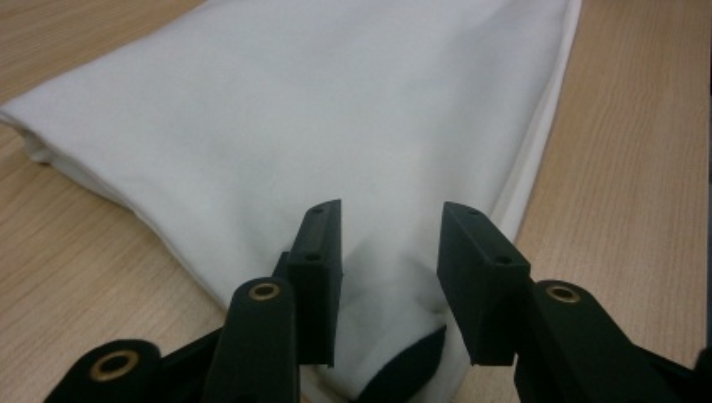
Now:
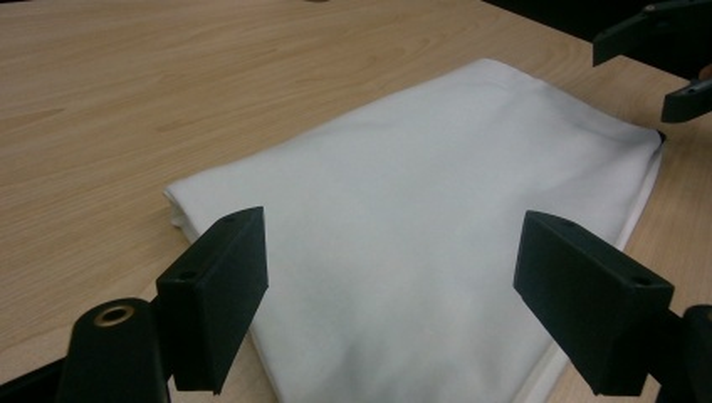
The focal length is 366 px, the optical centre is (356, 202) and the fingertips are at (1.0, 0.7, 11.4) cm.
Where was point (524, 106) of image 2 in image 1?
out of view
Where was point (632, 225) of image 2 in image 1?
[570, 38]
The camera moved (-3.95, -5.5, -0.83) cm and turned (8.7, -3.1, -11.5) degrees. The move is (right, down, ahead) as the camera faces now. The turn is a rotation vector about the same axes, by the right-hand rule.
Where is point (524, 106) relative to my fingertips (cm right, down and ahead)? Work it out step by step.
In image 1: out of view, so can't triangulate
Estimated depth ~ 29.8 cm
Right of the camera = (x - centre x) * depth / focal length = (524 - 356) * 29.8 / 366 = 13.7 cm
Down from the camera = (y - centre y) * depth / focal length = (106 - 202) * 29.8 / 366 = -7.8 cm
From the fingertips = (right, down, depth) - fingertips = (13.7, -7.8, 29.8) - (1.0, 0.7, 11.4) = (12.7, -8.5, 18.4) cm
Is that point where the fingertips would close? no
